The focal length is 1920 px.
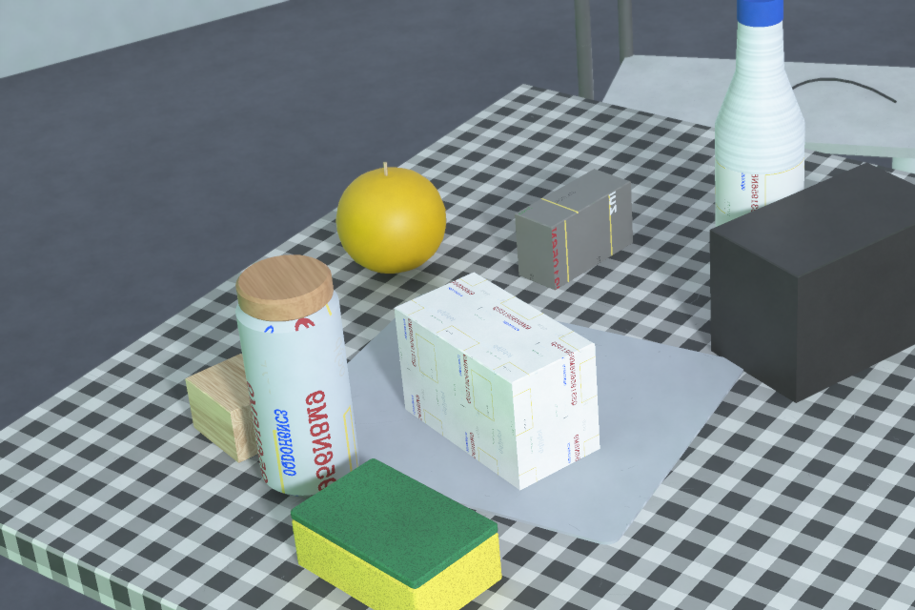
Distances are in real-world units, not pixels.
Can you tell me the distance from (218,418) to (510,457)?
19.4 centimetres

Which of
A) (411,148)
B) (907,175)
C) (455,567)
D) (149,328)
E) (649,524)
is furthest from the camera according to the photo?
(411,148)

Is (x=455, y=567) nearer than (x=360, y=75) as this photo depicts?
Yes

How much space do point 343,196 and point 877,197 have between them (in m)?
0.388

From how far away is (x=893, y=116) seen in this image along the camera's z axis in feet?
8.913

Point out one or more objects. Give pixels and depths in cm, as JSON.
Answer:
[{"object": "sponge", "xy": [396, 541], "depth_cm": 108.7}]

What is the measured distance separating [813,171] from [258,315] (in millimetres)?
571

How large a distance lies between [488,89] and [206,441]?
2322mm

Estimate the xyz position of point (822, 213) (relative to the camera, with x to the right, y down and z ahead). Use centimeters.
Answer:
(24.0, -6.1, 126.3)

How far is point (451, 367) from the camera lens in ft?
3.926

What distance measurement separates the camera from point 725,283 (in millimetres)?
1263

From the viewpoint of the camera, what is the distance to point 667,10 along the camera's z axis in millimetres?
3769

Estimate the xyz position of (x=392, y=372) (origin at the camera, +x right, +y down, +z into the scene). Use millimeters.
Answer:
(-45, 46, 1311)

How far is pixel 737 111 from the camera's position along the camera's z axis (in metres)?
1.266

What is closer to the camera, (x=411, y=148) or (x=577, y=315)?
(x=577, y=315)

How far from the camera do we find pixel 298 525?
111.9 centimetres

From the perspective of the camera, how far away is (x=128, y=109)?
3.568 metres

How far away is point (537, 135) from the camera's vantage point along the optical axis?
5.290ft
